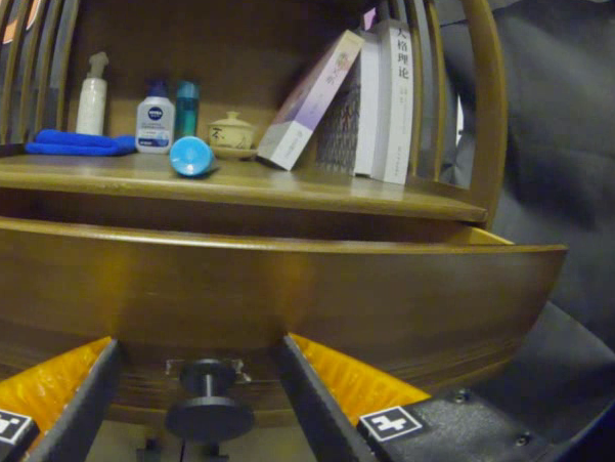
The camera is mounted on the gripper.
(1) What distance separates the wooden drawer at (x=193, y=291) from the camera? Report lengths in m. Use a full sentence.
Solution: In camera coordinates, the wooden drawer at (x=193, y=291) has a depth of 0.131 metres.
(2) Assess if the blue cloth at (x=79, y=142) is at a larger distance from the camera than pixel (x=226, y=308). (yes/no)
Solution: yes
(3) Relative to pixel (x=0, y=110), how far back does the white-and-blue bottle at (x=155, y=120) sit? Report lengths in m. Use a full sentence.
Solution: The distance from the camera to the white-and-blue bottle at (x=155, y=120) exceeds that to pixel (x=0, y=110) by 0.193 metres.
(4) Does the countertop at (x=316, y=190) lie farther from the camera than the white spray bottle at (x=93, y=96)? (yes/no)
Solution: no
(5) Estimate depth: the small lidded pot at (x=231, y=133). Report lengths in m. Use a full sentence.
Solution: Relative to the camera, the small lidded pot at (x=231, y=133) sits at a depth of 0.447 metres.
(6) Please compare pixel (x=391, y=282) and pixel (x=184, y=125) and say which is nearer to the camera. Use a full sentence.
Solution: Between pixel (x=391, y=282) and pixel (x=184, y=125), the one that comes first in depth is pixel (x=391, y=282).
(7) Camera-to-pixel (x=420, y=136) range? Report lengths in m. Tell me briefly.
Solution: The camera sees pixel (x=420, y=136) at a depth of 0.405 metres.
